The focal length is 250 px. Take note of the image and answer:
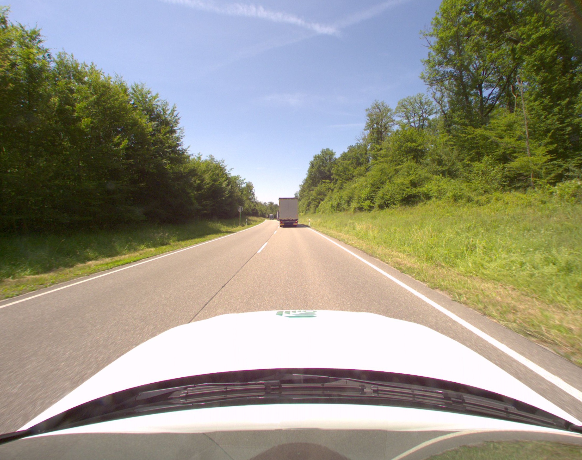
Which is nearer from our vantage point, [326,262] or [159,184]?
[326,262]

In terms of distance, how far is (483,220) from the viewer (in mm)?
11167

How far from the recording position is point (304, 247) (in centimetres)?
1204

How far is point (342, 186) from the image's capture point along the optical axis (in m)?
57.5

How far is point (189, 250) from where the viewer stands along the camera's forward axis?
1189 cm

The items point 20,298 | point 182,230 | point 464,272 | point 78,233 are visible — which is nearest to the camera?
point 20,298

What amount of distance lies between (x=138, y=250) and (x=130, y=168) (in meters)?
12.6

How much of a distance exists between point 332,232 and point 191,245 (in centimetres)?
1271

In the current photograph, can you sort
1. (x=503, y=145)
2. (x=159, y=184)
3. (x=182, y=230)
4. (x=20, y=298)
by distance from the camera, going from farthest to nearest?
(x=159, y=184) → (x=182, y=230) → (x=503, y=145) → (x=20, y=298)

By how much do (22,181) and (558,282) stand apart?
19.4m

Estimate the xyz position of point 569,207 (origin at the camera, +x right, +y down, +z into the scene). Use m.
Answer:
(10.18, -0.83, 9.09)

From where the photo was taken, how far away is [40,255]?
9620 millimetres

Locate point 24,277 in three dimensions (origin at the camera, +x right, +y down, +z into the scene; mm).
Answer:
(-7374, 1298, 7169)

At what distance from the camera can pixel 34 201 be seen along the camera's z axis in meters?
13.3

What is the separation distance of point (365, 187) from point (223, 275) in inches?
1206

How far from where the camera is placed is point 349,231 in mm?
20931

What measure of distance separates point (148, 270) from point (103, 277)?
1.07 m

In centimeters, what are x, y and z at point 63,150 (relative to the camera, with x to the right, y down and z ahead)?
(-1248, -434, 1372)

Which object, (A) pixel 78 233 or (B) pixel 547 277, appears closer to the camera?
(B) pixel 547 277

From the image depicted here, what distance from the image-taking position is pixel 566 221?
818 cm

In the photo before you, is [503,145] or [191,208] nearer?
[503,145]

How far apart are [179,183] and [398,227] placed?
61.9 feet

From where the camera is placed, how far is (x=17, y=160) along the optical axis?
38.8 feet
